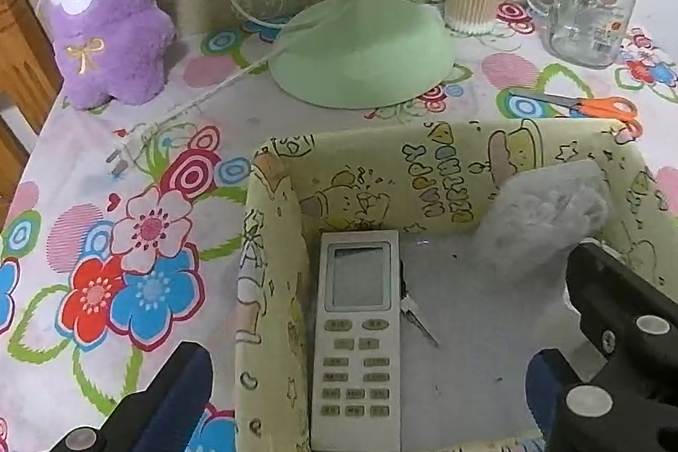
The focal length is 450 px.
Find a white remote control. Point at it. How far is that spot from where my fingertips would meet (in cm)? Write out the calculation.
Where the fingertips would meet: at (365, 343), depth ≈ 13.1 cm
White remote control: at (354, 392), depth ≈ 20.9 cm
Forward = object depth - fingertip depth = 20.9 - 13.1 = 7.8 cm
Right of the fingertips ≈ -0.6 cm
Down from the fingertips ≈ 4.7 cm
Distance = sqrt(forward^2 + right^2 + down^2) = sqrt(7.8^2 + (-0.6)^2 + 4.7^2) = 9.1 cm
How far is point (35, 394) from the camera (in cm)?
23.2
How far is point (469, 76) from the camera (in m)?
0.380
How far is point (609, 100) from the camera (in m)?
0.359
